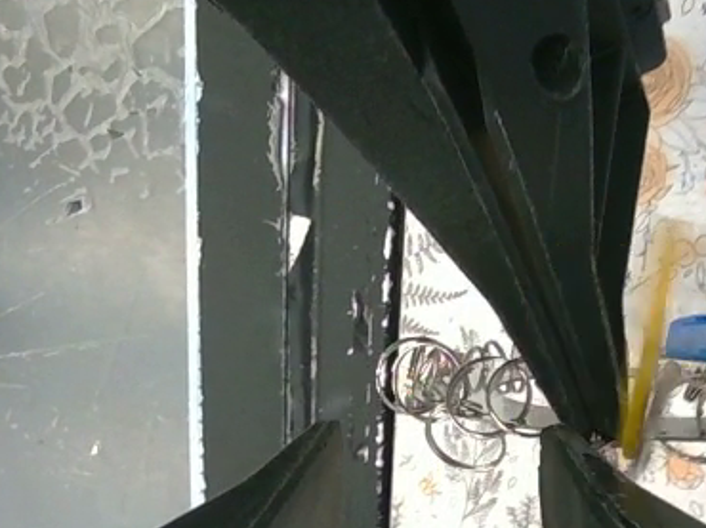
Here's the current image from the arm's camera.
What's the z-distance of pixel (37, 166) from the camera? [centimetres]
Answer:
About 49.8 centimeters
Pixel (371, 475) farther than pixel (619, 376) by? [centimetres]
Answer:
About 27.3 centimeters
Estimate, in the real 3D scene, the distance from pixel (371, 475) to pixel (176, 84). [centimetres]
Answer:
About 24.5 centimeters
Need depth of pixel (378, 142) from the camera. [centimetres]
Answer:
About 12.4 centimeters
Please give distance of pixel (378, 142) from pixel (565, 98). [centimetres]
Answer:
About 3.0 centimeters
